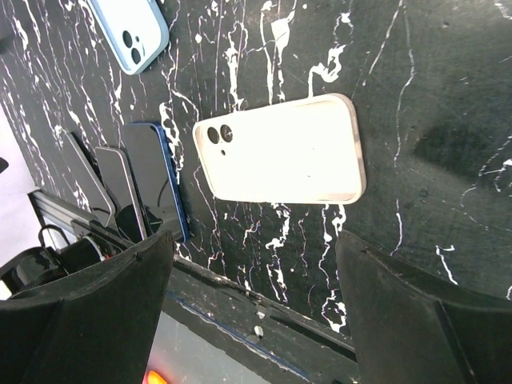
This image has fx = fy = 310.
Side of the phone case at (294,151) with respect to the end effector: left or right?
Right.
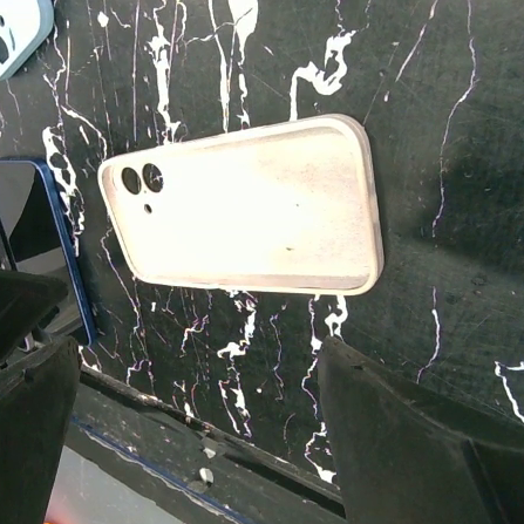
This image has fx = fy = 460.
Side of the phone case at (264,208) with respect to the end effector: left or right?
Right.
